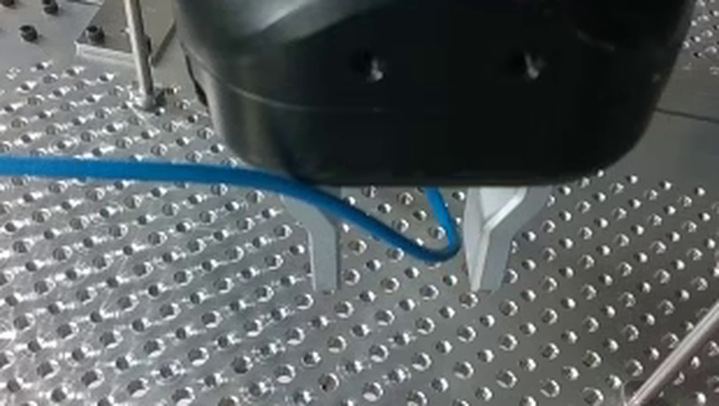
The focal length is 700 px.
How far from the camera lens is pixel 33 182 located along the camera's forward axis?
371 mm

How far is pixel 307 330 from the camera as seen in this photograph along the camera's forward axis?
1.080ft

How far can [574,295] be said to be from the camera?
359mm

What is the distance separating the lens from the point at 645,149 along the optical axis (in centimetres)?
43.9

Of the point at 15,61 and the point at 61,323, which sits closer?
the point at 61,323

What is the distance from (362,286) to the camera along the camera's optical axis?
1.146ft

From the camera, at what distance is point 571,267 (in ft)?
1.219

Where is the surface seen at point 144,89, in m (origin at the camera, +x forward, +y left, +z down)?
(0.410, 0.124, -0.066)

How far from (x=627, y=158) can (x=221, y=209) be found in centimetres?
24.5

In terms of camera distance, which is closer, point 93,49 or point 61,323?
point 61,323

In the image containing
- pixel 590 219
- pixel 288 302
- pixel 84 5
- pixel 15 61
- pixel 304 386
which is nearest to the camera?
pixel 304 386

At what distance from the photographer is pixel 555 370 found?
0.329 metres

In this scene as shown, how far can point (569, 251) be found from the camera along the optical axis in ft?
1.242

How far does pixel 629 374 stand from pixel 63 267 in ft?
0.902

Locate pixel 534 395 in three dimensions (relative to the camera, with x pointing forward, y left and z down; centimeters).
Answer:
(32.0, -8.0, 8.8)

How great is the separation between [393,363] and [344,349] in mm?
23

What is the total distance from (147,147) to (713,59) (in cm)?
39.4

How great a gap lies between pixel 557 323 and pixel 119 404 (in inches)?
8.17

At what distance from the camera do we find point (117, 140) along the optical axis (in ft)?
1.306

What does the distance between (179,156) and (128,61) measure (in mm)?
89

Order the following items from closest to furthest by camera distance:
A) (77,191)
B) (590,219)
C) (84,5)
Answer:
(77,191), (590,219), (84,5)

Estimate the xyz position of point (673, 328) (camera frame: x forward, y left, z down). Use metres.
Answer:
(0.353, -0.157, 0.063)

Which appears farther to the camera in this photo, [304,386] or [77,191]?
[77,191]
